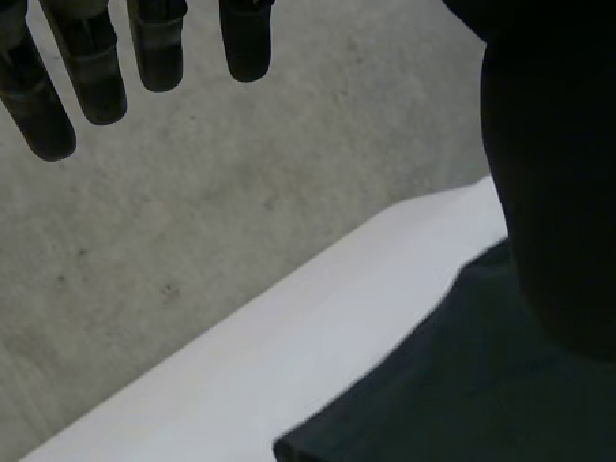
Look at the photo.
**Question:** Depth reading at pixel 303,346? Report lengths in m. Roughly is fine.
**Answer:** About 0.50 m from the camera.

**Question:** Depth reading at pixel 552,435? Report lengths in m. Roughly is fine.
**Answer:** About 0.26 m from the camera.

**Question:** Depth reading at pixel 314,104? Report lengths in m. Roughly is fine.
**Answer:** About 0.88 m from the camera.

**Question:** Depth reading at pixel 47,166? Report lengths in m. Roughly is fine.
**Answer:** About 0.61 m from the camera.

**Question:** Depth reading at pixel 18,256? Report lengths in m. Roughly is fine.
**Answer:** About 0.57 m from the camera.

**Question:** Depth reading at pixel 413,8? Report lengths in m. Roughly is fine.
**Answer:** About 1.06 m from the camera.

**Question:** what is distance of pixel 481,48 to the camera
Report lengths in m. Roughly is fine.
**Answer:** I'd estimate 1.19 m.

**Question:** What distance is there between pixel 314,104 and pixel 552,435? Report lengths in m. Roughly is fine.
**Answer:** Around 0.69 m.

